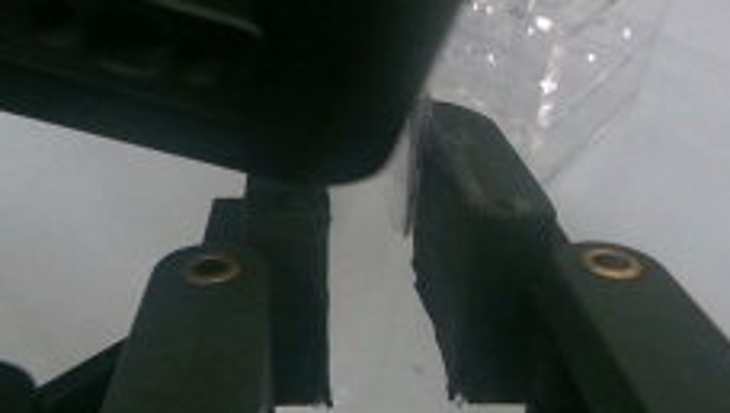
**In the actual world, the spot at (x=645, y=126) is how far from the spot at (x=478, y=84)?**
0.080 metres

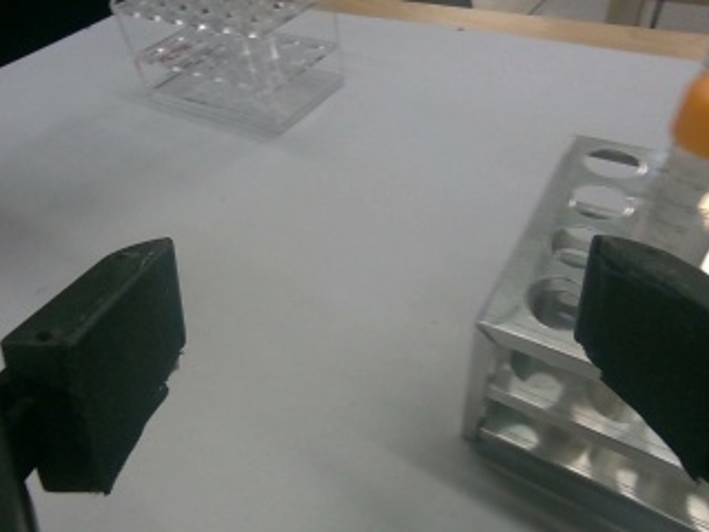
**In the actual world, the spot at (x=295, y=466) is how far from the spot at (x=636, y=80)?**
0.351 metres

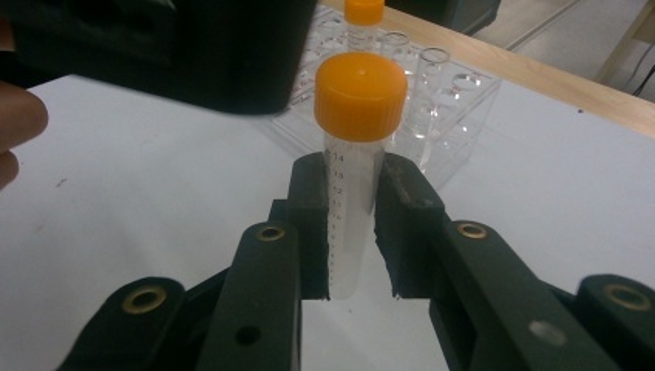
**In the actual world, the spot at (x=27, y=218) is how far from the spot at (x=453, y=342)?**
0.284 metres

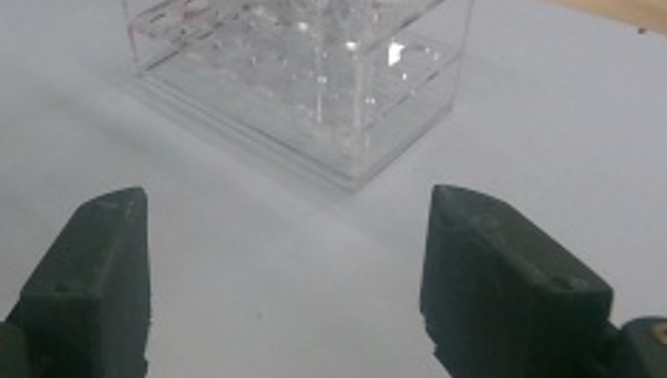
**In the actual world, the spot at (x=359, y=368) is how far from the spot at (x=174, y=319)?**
0.070 metres

